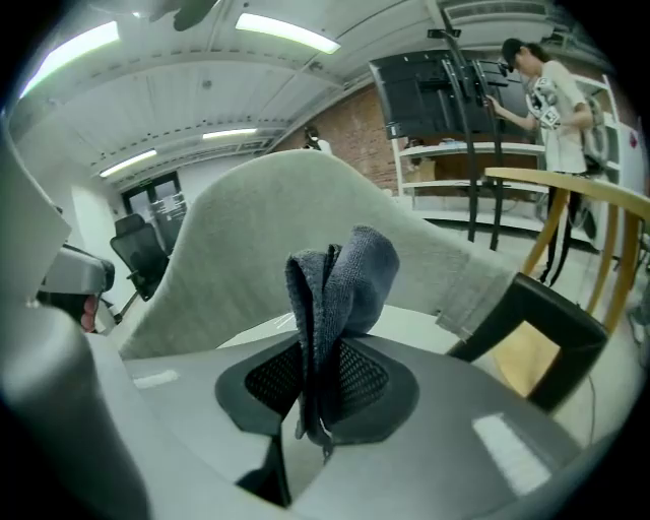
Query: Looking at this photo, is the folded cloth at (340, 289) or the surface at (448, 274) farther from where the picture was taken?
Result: surface at (448, 274)
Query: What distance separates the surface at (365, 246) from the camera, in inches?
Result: 4
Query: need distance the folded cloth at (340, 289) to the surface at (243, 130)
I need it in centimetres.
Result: 404
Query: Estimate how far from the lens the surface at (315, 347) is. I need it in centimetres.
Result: 8
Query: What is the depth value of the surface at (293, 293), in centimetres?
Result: 9
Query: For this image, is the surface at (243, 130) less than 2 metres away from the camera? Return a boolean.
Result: False
